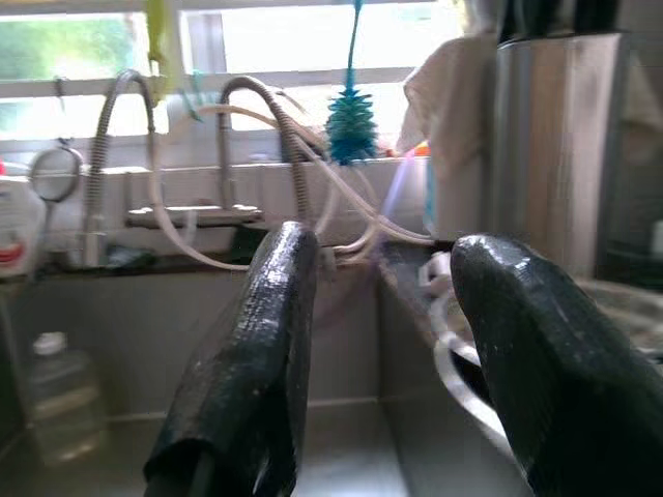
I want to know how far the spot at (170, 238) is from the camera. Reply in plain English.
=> 531mm.
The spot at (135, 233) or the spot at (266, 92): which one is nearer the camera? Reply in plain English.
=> The spot at (266, 92), I think.
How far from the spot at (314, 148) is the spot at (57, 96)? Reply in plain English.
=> Looks like 367mm.
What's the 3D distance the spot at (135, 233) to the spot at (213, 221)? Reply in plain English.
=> About 124mm.
